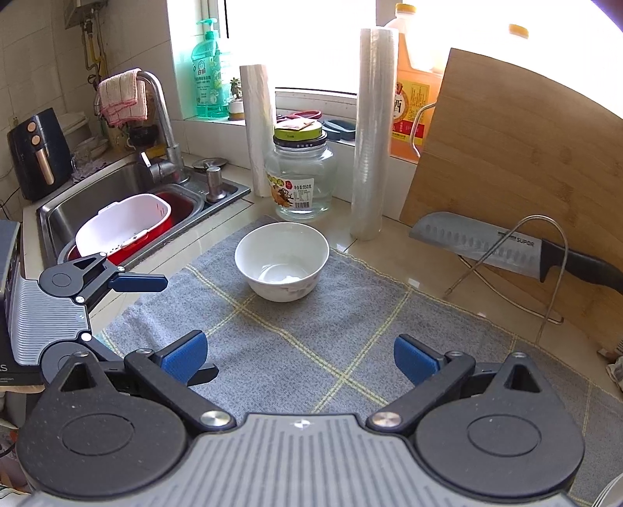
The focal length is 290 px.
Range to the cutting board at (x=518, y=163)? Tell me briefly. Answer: The cutting board at (x=518, y=163) sits about 24cm away.
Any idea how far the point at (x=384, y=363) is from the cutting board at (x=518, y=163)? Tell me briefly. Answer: Roughly 27cm in a straight line.
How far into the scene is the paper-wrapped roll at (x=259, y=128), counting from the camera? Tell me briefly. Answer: Somewhere near 44cm.
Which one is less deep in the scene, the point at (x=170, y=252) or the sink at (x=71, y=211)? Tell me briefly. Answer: Looks like the point at (x=170, y=252).
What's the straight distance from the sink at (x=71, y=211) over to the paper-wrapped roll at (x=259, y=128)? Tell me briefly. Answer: roughly 72cm
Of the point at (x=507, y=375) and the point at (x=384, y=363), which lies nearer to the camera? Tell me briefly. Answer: The point at (x=507, y=375) is closer to the camera.
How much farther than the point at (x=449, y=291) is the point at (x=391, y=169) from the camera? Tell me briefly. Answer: Something like 8cm.
